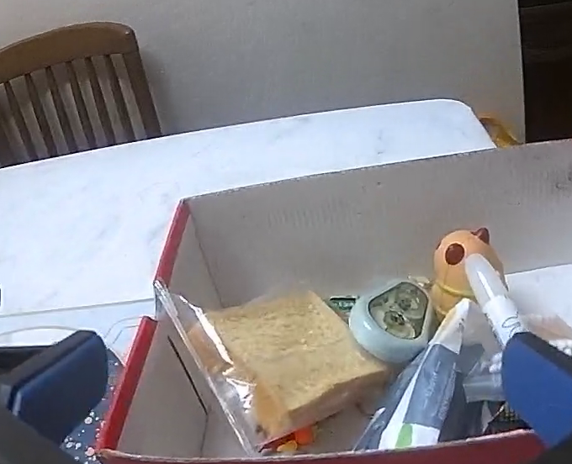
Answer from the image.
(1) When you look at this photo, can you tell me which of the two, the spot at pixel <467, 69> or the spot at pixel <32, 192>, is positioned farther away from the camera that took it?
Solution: spot at pixel <467, 69>
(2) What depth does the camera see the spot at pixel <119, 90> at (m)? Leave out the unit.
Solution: 1.32
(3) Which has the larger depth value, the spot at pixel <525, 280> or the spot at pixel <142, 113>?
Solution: spot at pixel <142, 113>
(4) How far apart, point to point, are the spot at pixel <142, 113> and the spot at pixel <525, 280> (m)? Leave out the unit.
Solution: 1.05
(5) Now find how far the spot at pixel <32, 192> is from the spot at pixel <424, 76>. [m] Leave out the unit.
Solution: 0.96
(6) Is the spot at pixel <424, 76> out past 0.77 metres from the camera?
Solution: Yep.
